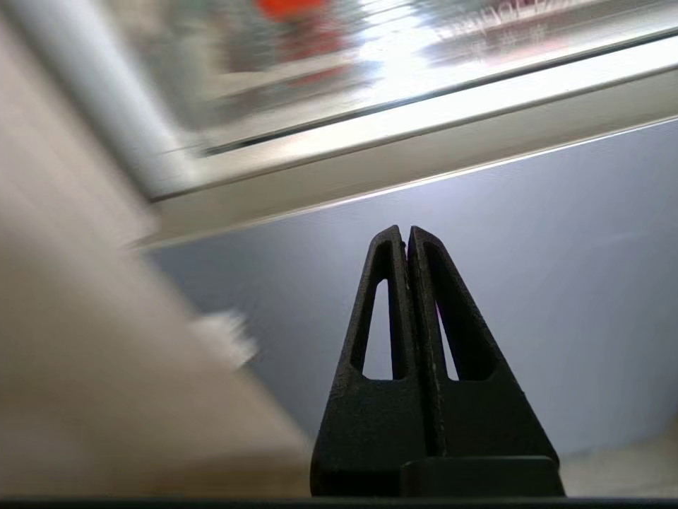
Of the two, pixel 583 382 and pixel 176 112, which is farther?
pixel 583 382

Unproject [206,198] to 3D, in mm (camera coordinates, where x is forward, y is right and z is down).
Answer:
(426, -120, -52)

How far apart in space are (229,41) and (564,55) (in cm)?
27.1

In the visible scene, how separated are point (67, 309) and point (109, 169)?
9.26 inches

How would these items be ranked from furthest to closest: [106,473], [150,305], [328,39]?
[106,473], [150,305], [328,39]

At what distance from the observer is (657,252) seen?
44.8 centimetres

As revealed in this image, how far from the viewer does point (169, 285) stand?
0.446 metres

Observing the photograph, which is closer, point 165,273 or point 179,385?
point 165,273

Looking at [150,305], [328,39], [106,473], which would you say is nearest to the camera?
[328,39]

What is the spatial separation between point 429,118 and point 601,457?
846 millimetres

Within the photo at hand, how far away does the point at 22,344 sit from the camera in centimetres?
63.2

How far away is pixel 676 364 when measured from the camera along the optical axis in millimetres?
620

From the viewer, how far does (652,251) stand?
1.468 ft

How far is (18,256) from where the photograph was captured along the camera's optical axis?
51.8 centimetres

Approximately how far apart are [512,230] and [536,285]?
3.67 inches

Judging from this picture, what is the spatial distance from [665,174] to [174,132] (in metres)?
0.429

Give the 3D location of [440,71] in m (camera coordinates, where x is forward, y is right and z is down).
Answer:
(0.378, 0.085, -0.153)

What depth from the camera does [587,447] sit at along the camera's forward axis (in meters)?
0.833

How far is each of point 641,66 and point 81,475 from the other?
3.836 ft

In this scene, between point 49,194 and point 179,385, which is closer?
point 49,194

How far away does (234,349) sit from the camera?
528 millimetres

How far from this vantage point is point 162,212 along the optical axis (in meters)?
0.429

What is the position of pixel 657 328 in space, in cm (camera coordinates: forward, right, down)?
(55.0, 40.1, 9.3)
